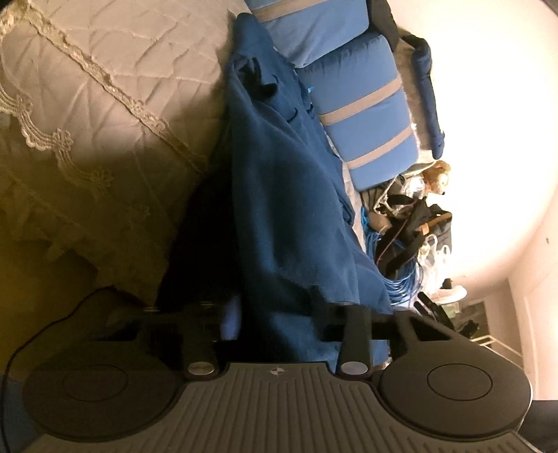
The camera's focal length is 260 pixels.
distance from camera to the surface at (392, 167): 91 cm
the surface at (446, 140)–the surface at (371, 208) distance: 69 cm
proximity winner the surface at (176, 33) vs the surface at (466, 375): the surface at (466, 375)
far object the surface at (359, 90) vs the surface at (371, 208): the surface at (371, 208)
the surface at (446, 140) depth (from camera): 112 cm
the surface at (189, 127) depth estimate: 20 cm
